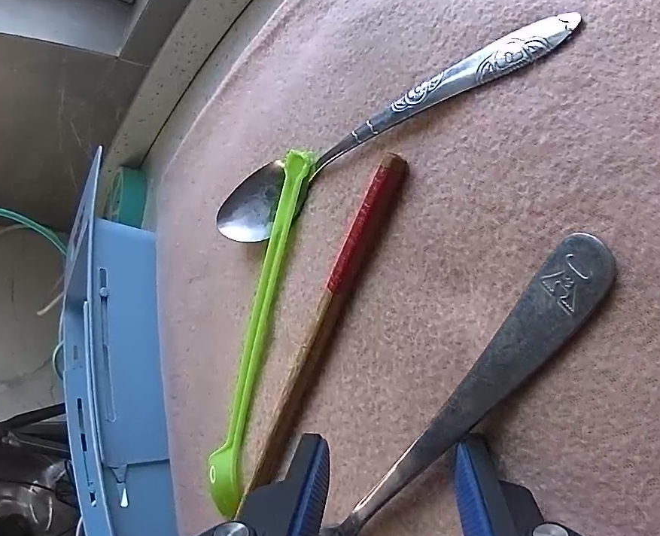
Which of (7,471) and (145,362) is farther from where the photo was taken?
(7,471)

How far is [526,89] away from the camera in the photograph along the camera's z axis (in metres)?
0.11

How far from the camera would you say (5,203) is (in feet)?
1.82

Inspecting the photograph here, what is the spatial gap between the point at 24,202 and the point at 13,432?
1.046ft

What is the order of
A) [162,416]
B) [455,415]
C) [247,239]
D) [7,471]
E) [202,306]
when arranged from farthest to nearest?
[7,471] > [162,416] > [202,306] > [247,239] > [455,415]

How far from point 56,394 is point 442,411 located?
0.63 meters

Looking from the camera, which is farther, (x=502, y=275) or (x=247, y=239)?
(x=247, y=239)

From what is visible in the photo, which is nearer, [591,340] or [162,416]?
[591,340]

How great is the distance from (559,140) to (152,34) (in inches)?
16.88

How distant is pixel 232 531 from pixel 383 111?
5.01 inches

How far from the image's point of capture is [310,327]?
0.509 ft

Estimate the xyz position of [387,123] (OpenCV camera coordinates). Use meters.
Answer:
(0.017, -0.046, 0.143)

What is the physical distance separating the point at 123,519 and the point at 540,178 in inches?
11.01

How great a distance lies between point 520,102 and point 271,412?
5.71 inches

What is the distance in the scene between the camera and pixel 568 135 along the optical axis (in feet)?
0.32

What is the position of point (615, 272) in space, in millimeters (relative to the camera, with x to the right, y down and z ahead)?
(59, -1, 84)

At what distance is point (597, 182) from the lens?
0.295ft

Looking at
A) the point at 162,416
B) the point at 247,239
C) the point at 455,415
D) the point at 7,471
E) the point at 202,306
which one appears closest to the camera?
the point at 455,415

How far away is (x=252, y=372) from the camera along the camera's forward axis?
0.630 feet

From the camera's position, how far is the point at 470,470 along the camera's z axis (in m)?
0.09

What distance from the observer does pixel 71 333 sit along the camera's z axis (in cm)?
41.9

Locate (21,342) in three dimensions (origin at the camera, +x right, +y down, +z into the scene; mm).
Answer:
(-446, 88, 554)

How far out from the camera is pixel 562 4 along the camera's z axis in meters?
0.10
